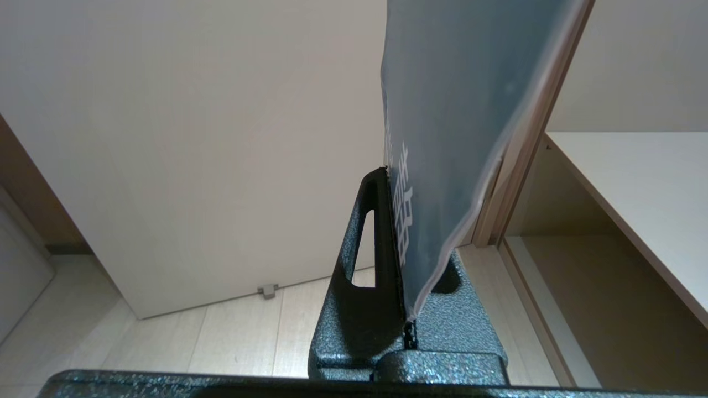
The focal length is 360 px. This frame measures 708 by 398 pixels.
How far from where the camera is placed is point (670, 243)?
524 mm

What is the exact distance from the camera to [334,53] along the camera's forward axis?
60.4cm

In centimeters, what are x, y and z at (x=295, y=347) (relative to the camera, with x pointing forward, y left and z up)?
(82.9, 13.9, -34.3)

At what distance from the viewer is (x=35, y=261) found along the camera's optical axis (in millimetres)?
950

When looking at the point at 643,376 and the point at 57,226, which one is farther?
the point at 57,226

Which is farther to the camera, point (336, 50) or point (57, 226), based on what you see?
point (57, 226)

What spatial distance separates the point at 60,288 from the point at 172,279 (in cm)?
42.0

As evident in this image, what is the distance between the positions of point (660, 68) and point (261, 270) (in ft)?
3.108

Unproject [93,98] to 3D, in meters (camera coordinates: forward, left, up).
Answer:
(0.551, 0.410, 0.162)

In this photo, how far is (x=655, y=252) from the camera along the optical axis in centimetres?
50.8

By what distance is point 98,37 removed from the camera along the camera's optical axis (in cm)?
50.4

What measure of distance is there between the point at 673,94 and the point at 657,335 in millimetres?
531

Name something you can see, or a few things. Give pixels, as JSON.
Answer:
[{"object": "sign", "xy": [459, 110]}]

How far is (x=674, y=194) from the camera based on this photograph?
0.599m

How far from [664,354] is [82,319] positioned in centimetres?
139.2

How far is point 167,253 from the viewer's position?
2.551 ft

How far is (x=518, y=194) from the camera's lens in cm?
89.7
